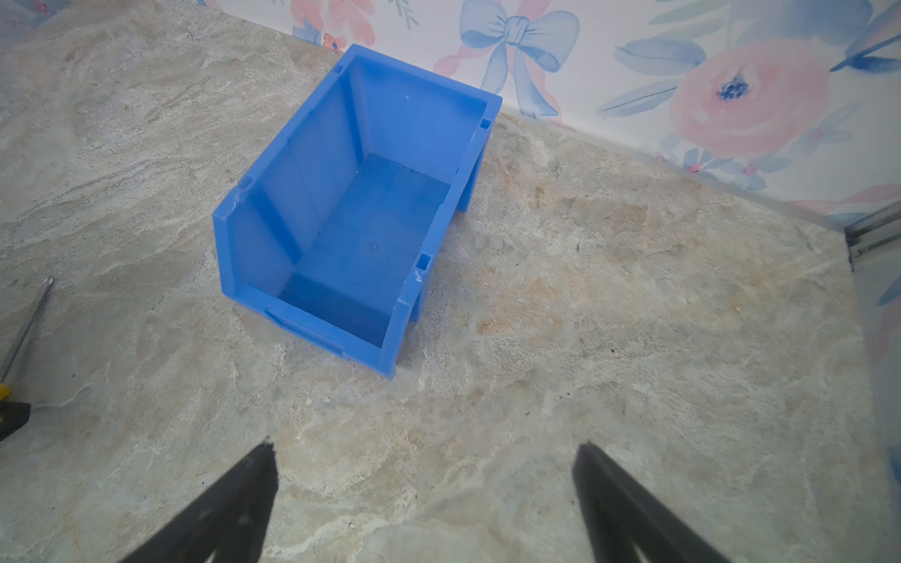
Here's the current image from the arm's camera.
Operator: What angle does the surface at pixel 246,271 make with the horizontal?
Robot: 89 deg
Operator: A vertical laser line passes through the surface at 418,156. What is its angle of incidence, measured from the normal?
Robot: 87 deg
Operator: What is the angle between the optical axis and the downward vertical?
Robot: 25 deg
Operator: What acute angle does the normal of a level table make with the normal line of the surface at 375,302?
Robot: 1 deg
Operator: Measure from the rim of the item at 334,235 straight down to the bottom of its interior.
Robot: 11.0 cm
